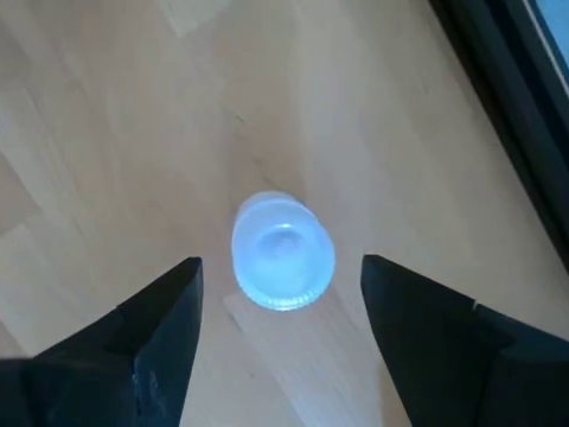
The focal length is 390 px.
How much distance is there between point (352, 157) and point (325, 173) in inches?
0.58

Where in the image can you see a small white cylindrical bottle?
(282, 252)

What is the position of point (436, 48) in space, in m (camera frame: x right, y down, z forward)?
(0.068, -0.074, 0.177)

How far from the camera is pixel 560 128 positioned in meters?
0.168

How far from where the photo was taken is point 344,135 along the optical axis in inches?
7.03

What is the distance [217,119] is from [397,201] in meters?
0.092

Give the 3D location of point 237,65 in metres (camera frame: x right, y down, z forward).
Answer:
(-0.021, -0.066, 0.169)

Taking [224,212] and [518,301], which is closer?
[224,212]

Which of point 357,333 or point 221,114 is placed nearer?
point 221,114

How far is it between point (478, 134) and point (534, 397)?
0.503 ft

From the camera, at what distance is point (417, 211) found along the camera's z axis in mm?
187

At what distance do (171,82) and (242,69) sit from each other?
3.2 centimetres

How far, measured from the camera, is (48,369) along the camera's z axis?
3.5cm

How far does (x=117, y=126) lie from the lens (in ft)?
0.550

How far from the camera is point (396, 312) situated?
0.296 ft

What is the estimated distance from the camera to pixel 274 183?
17.9 cm

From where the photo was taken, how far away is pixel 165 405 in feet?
0.235
